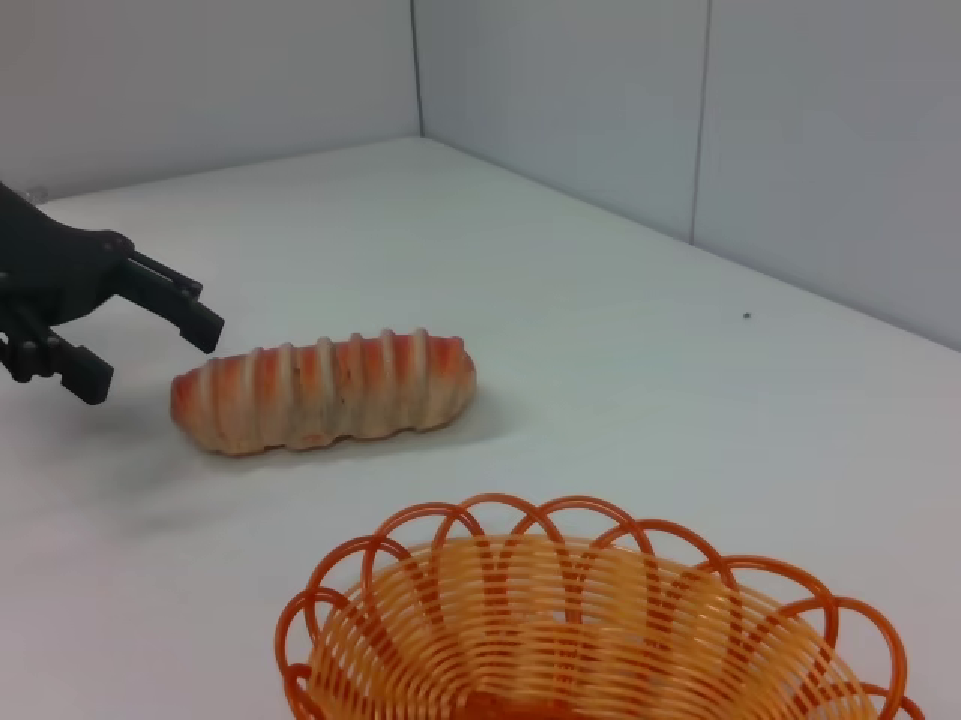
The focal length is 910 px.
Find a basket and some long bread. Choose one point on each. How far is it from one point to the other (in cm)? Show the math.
Basket: pixel (503, 608), depth ≈ 30.6 cm
Long bread: pixel (323, 390), depth ≈ 41.9 cm
Difference across the image ≈ 10.7 cm
Depth difference = 41.9 - 30.6 = 11.3 cm
Total distance = √(difference across the image² + depth difference²) = √(10.7² + 11.3²) = 15.6 cm
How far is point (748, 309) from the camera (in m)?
0.55
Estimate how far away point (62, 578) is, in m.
0.36
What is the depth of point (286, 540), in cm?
37.3
